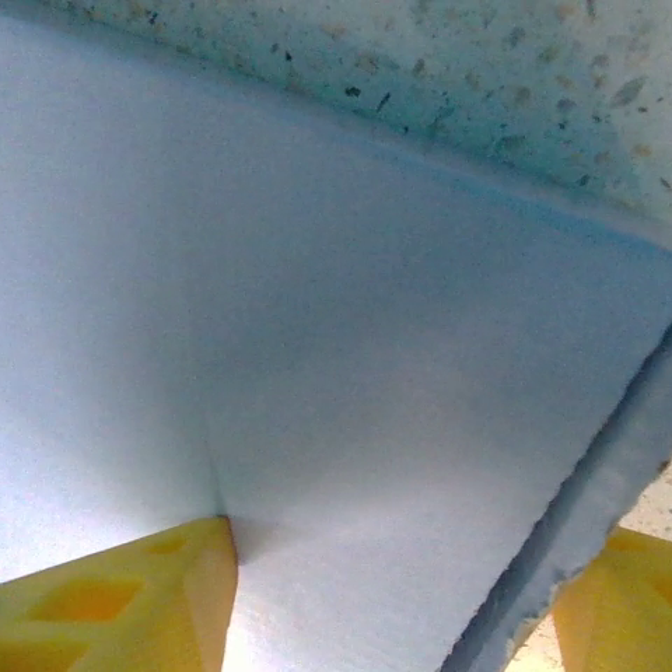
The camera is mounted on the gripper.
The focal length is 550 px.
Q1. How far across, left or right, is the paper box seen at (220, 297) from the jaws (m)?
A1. About 0.022 metres left, I think.

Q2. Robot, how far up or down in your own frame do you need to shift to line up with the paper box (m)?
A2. Nudge it 0.046 metres up.

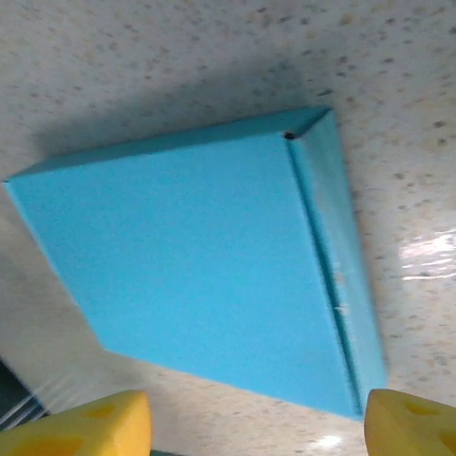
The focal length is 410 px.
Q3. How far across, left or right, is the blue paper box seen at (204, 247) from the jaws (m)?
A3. About 0.022 metres left, I think.

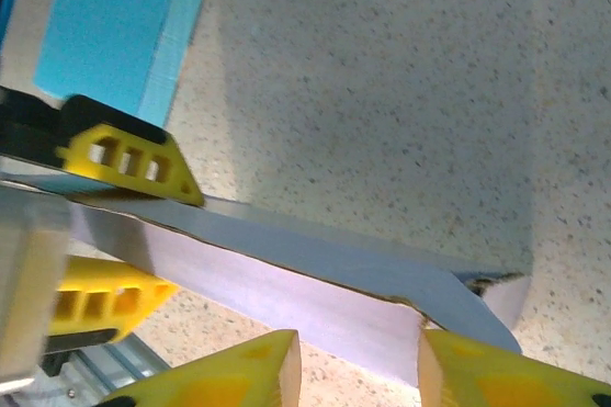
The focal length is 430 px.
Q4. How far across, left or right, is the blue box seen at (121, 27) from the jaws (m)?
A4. About 0.210 metres left, I think.

